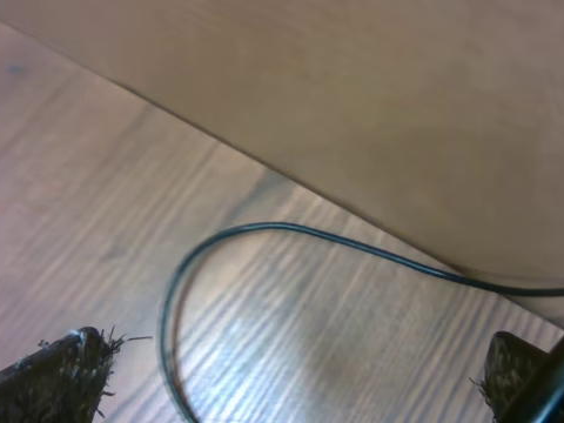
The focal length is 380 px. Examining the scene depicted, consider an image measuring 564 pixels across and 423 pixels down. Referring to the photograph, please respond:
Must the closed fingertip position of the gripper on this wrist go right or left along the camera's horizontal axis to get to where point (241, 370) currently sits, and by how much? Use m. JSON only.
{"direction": "left", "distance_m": 0.030}

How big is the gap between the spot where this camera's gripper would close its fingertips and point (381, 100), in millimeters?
93

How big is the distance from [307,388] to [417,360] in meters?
0.071

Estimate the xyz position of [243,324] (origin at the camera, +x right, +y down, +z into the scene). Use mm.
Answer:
(-25, 75, 255)

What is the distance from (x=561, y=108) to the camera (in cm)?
9.7

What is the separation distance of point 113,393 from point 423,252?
0.223 metres

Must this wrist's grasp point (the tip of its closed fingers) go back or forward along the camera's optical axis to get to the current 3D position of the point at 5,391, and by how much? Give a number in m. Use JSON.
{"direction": "back", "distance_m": 0.028}

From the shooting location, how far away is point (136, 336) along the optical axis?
10.31 inches

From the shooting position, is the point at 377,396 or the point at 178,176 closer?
the point at 377,396

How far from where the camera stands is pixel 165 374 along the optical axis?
0.251 meters

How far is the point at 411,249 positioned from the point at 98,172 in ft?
0.815

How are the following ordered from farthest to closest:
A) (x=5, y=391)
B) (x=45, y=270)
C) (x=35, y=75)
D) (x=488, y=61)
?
(x=35, y=75) → (x=45, y=270) → (x=488, y=61) → (x=5, y=391)

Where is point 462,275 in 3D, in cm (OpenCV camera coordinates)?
(12.1, 4.3, 24.8)

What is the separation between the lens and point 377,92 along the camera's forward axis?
13.6 cm

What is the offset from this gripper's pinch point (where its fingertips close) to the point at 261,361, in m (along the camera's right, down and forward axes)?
(-0.018, 0.062, 0.151)

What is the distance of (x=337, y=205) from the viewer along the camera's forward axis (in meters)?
0.273

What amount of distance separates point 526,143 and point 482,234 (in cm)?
7.8

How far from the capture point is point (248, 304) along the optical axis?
0.851 ft

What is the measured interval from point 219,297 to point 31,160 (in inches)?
7.96

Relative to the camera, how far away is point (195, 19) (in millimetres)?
166

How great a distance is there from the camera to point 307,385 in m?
0.237

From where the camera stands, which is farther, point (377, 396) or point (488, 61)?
point (377, 396)

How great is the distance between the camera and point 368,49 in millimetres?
121

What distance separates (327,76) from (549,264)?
0.433 feet

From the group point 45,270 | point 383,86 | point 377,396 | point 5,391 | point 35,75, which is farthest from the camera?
point 35,75

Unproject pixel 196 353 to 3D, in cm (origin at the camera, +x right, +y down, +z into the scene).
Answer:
(-5.5, 9.3, 25.3)
